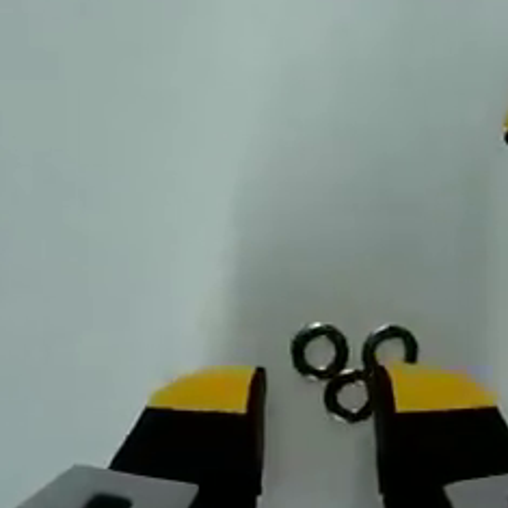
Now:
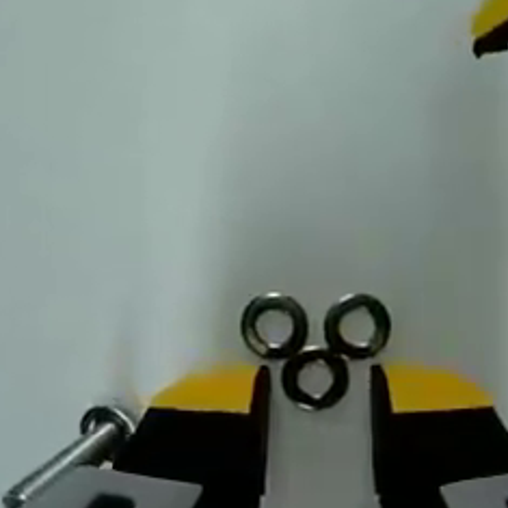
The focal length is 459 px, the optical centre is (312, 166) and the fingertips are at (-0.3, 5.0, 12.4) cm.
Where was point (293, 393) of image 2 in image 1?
[333, 408]
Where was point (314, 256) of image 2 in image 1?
[329, 282]
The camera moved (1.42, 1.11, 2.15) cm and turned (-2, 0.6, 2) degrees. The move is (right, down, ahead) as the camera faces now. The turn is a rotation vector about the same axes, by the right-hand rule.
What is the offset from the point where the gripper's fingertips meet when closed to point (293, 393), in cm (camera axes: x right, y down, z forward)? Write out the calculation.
Same point in image 1: (333, 408)
Lens distortion: too large to triangulate
Depth by eye ≈ 12.3 cm
Right of the camera ≈ -0.5 cm
Down from the camera ≈ 6.7 cm
From the fingertips = (right, down, depth) - fingertips = (-0.5, 6.7, 12.3) - (-0.3, 5.0, 12.4) = (-0.2, 1.7, -0.1) cm
Between the fingers? maybe
